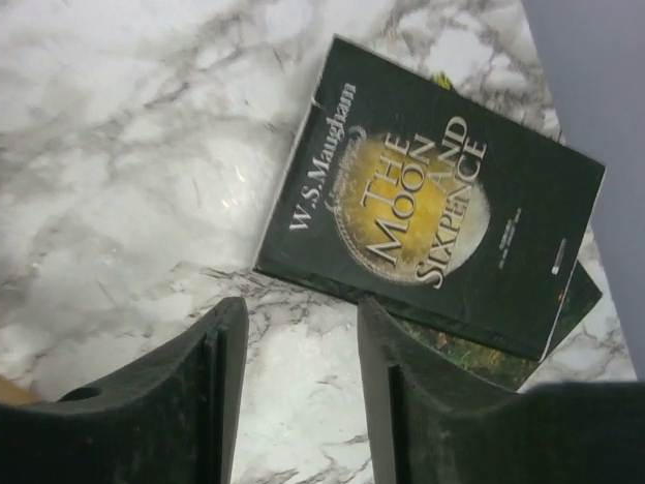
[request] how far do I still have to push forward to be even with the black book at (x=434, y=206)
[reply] 129 millimetres.
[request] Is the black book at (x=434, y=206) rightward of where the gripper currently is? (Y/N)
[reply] Y.
